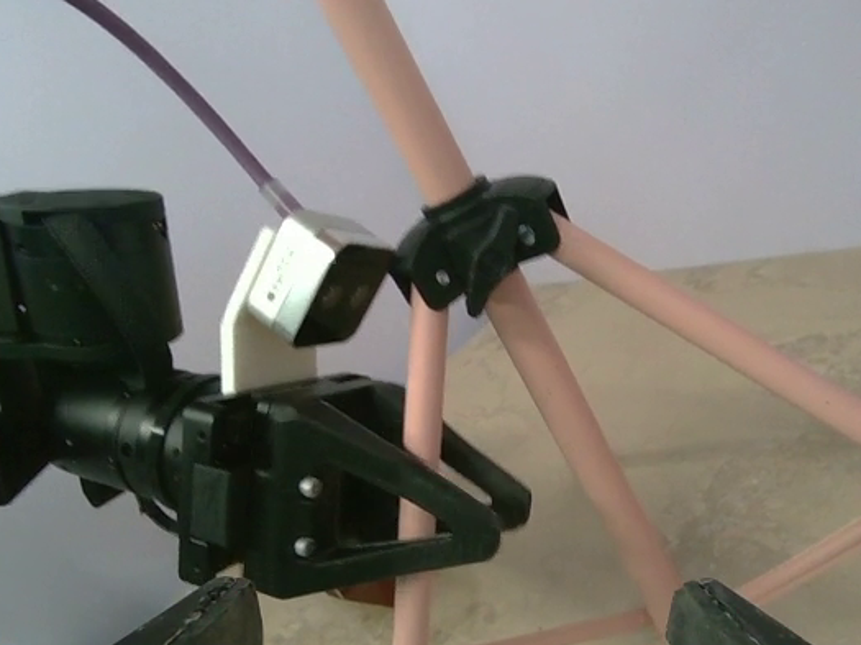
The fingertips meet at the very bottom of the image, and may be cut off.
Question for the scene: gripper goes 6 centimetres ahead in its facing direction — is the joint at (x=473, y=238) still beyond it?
yes

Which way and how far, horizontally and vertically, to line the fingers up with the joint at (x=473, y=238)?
0.1 centimetres to the right, 2.5 centimetres up

